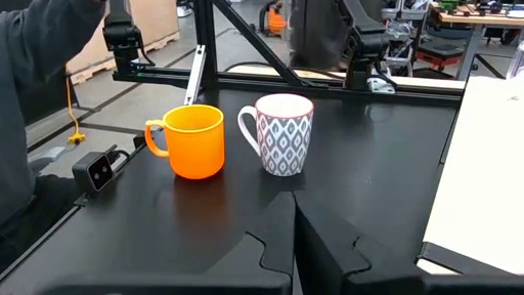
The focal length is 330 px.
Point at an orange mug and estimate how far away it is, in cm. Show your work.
Position in the image: (192, 122)
Edge pixels: (184, 106), (186, 177)
Size in the image = sqrt((186 - 184)^2 + (177 - 106)^2) = 71 px
Real size: about 10.7 cm
Distance from the camera = focal length * real size / size in the image = 330 * 10.7 / 71 = 49.7 cm
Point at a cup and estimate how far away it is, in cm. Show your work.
Position in the image: (281, 112)
Edge pixels: (275, 94), (275, 174)
Size in the image = 174 - 94 = 80 px
Real size: about 11.9 cm
Distance from the camera = focal length * real size / size in the image = 330 * 11.9 / 80 = 49.1 cm
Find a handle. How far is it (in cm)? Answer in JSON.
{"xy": [248, 111], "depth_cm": 48.4}
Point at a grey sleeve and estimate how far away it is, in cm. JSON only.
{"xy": [49, 29], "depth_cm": 58.0}
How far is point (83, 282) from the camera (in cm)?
3.4
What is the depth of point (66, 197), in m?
0.77
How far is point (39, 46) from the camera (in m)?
0.60
